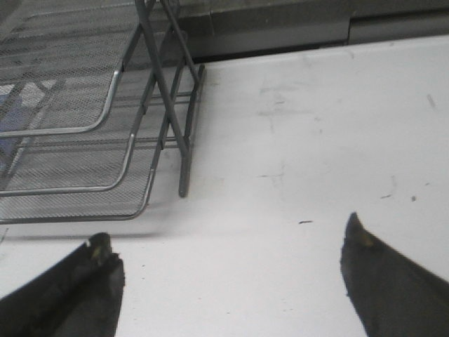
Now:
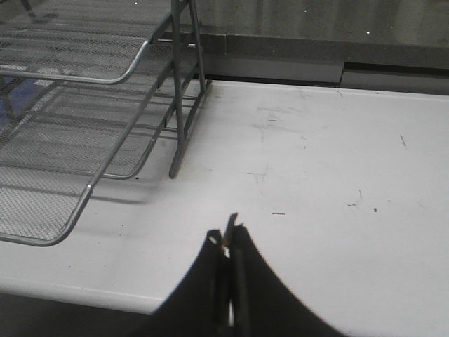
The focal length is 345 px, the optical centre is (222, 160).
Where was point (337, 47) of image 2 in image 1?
[340, 1]
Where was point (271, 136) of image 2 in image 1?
[282, 124]
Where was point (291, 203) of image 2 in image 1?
[317, 207]
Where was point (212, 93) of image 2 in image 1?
[207, 81]
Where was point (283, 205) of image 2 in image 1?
[308, 210]
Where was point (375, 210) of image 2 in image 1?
[414, 198]
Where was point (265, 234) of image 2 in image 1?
[295, 251]
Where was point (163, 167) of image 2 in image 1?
[172, 185]
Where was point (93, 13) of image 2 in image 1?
[57, 27]
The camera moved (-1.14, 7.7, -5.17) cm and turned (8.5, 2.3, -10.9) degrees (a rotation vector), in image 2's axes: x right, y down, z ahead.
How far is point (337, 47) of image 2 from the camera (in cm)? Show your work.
Same point in image 1: (340, 1)
Lens distortion: small
With the camera's turn undone = (340, 1) rotated by (-8.5, -2.3, 10.9) degrees = (341, 83)
Shift in y = 83 - 47 = 36 px
Pixels from centre = 83 - 160 = -77 px
Depth = (focal length * move down - pixels from centre * move ahead) / shift = (345 * 7.7 - (-77) * (-5.17)) / 36 = (2656.5 - 398.09) / 36 = 2258.41 / 36 = 62.7 cm
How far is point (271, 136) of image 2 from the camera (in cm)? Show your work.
Same point in image 1: (282, 124)
Lens distortion: small
With the camera's turn undone = (282, 124) rotated by (-8.5, -2.3, 10.9) degrees = (269, 186)
Shift in y = 186 - 136 = 50 px
Pixels from centre = 186 - 160 = 26 px
Depth = (focal length * move down - pixels from centre * move ahead) / shift = (345 * 7.7 - 26 * (-5.17)) / 50 = (2656.5 - (-134.42)) / 50 = 2790.92 / 50 = 55.8 cm
